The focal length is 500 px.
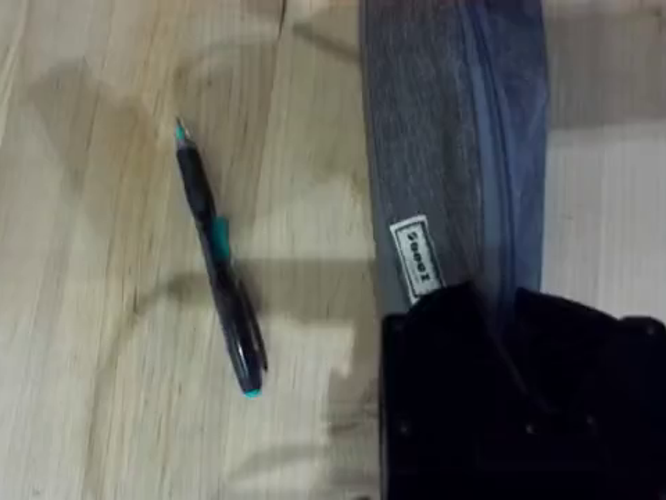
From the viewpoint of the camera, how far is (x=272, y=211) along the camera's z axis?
269mm

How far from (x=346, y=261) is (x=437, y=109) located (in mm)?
98

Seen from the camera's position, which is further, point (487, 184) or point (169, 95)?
point (169, 95)

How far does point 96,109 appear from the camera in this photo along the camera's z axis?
280mm

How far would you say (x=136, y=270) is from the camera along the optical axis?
268 mm

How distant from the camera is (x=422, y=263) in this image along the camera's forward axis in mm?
202

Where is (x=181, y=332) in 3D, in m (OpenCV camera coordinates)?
(-0.077, 0.042, 0.263)

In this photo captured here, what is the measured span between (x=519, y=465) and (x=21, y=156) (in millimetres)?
285

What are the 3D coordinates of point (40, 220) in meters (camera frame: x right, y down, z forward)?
(-0.151, -0.015, 0.273)

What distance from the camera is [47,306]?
267mm

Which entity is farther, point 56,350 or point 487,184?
point 56,350

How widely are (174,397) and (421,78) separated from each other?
19.1cm

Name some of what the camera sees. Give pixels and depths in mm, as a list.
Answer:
- white label (415,259): 205 mm

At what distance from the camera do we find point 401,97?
20.9 cm

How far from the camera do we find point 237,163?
0.896 feet

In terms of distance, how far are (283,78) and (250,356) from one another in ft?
0.487

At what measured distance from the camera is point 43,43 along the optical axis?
28.6 centimetres

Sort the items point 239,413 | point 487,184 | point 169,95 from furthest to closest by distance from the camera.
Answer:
point 169,95 > point 239,413 > point 487,184
